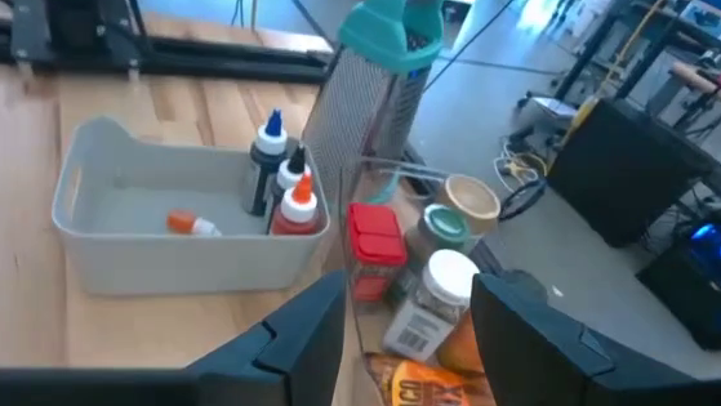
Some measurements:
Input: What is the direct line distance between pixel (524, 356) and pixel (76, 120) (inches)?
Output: 21.0
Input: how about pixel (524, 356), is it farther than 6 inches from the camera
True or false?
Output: False
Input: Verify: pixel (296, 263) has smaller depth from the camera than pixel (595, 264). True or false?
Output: True
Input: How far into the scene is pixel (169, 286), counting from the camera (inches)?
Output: 13.5
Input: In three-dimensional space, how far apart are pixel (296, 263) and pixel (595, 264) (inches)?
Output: 84.6
